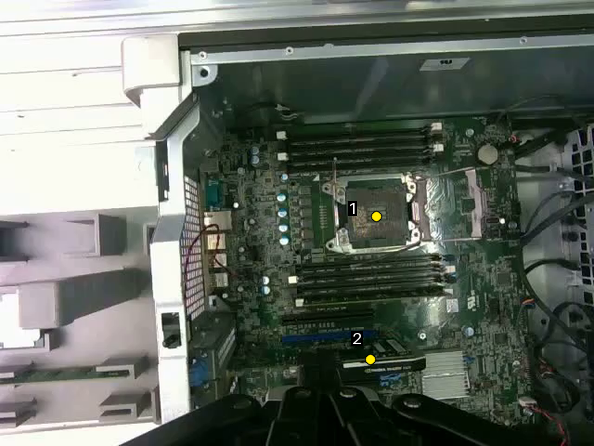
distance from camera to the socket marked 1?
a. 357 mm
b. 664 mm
a
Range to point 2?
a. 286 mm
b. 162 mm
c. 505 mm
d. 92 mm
a
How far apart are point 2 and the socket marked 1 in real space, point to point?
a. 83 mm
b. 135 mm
b
